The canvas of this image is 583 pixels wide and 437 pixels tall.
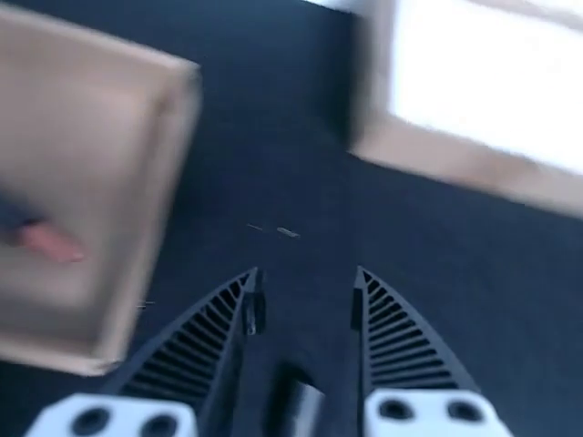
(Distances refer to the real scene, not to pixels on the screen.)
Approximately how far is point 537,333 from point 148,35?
309mm

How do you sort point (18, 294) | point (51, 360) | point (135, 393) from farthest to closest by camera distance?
1. point (18, 294)
2. point (51, 360)
3. point (135, 393)

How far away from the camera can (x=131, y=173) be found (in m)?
0.234

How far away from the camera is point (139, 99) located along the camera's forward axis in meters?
0.241

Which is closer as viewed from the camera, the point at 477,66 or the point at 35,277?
the point at 35,277

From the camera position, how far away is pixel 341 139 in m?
0.269

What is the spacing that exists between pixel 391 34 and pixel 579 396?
0.249m

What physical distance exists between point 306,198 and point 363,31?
0.426 feet

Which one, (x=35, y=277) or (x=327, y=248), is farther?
(x=327, y=248)

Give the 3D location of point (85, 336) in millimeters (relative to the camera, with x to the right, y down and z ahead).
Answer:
(-103, 63, 211)

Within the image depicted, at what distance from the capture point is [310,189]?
0.844ft

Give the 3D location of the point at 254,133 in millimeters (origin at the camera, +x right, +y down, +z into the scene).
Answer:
(-20, -50, 260)

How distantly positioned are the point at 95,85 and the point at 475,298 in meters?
0.259

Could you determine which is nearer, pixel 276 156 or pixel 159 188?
pixel 159 188

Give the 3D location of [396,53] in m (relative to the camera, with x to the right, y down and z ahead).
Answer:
(0.060, -0.087, 0.228)

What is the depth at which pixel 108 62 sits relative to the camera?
218 millimetres

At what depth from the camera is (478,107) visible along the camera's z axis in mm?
246

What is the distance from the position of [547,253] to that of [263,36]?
0.238m

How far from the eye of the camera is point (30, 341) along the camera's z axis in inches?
7.30

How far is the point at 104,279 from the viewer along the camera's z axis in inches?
8.60

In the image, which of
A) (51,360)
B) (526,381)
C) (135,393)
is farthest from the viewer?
(526,381)

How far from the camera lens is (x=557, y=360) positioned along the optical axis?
0.256 m

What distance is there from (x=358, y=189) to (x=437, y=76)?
0.081 m
